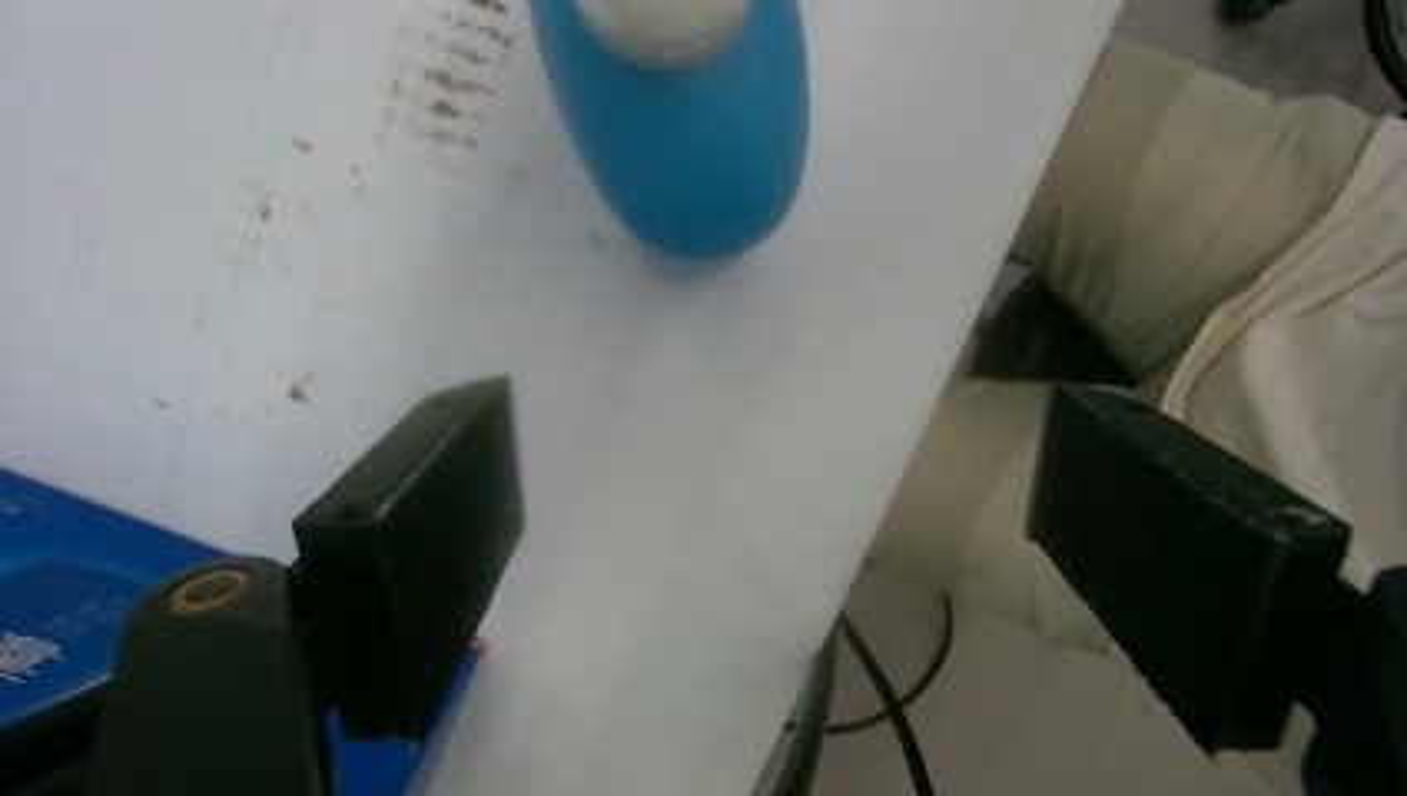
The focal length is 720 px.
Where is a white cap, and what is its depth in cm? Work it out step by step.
Position in the image: (662, 34)
Endpoints: (595, 34), (731, 34)
Size in the image = 731 - 595 = 136 px
Real size: about 2.2 cm
Depth = focal length * real size / size in the image = 720 * 2.2 / 136 = 11.6 cm
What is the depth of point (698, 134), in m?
0.136
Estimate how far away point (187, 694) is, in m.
0.054
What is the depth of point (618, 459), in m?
0.315
